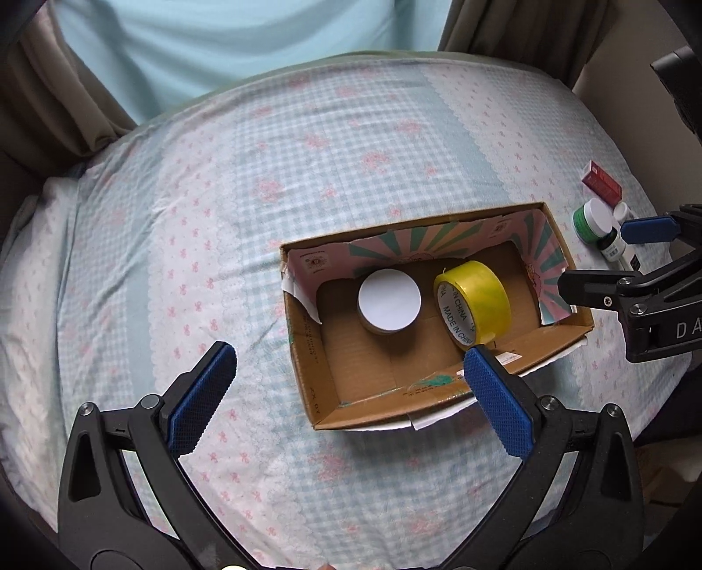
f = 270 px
<question>Can you estimate how far the spot at pixel x=447, y=200 is from the spot at pixel x=402, y=295, in cm? Number only.</question>
<answer>18.1</answer>
<question>Looking at this photo, what's the depth of the spot at pixel x=253, y=327, in cm? Number only.</question>
<answer>32.8</answer>
<question>Is the distance from the camera to the spot at pixel x=184, y=115 greater than the distance to the spot at pixel x=402, y=295? Answer yes or no.</question>
<answer>Yes</answer>
<question>Which is further off, the spot at pixel x=447, y=200 or the spot at pixel x=556, y=229?</question>
<answer>spot at pixel x=447, y=200</answer>
<question>I'm trying to figure out if the spot at pixel x=302, y=173 or the spot at pixel x=356, y=66 is closer to the camera. Which?</question>
<answer>spot at pixel x=302, y=173</answer>
